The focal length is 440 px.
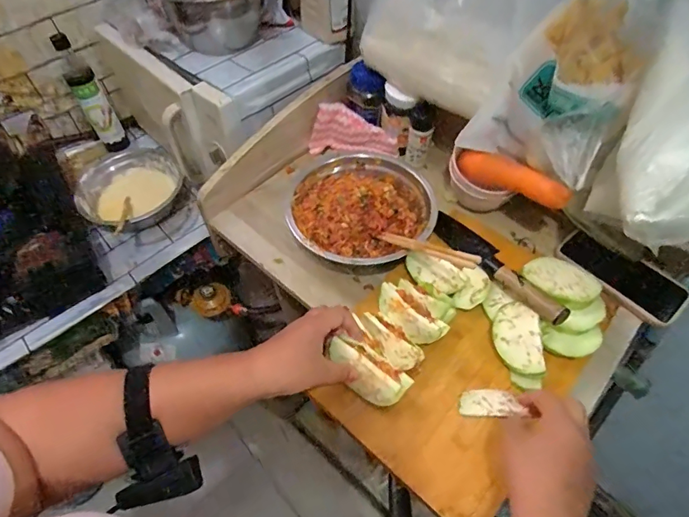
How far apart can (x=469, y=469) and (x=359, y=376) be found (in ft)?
0.48

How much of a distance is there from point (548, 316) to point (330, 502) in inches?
44.02

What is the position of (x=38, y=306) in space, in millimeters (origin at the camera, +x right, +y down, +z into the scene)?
(-550, 87, 789)

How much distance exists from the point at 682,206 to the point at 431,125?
37.2 cm

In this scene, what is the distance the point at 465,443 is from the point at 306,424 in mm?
1018

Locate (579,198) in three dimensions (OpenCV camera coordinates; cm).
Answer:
(30.1, -7.6, 56.3)

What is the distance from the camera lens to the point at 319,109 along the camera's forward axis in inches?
28.46

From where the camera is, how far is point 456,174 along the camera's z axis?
2.180ft

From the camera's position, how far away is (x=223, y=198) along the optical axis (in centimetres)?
68.5

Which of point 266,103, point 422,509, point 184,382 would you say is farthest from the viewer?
point 422,509

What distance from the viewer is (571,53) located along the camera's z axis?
48.2 cm

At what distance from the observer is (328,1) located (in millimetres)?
776

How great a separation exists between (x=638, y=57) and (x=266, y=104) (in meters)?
0.56

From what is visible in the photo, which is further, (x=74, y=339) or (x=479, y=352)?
(x=74, y=339)

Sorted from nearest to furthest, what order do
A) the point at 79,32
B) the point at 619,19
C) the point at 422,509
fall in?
the point at 619,19 < the point at 79,32 < the point at 422,509

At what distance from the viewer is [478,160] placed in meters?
0.63

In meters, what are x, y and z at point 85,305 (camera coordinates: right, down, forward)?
(-0.472, 0.086, 0.799)

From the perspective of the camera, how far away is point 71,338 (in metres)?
0.82

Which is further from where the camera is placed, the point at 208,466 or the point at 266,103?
the point at 208,466

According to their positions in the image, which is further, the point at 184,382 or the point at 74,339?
the point at 74,339

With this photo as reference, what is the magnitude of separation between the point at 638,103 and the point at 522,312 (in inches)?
9.96

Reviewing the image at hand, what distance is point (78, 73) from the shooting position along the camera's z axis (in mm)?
963

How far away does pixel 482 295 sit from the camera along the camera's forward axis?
1.853ft
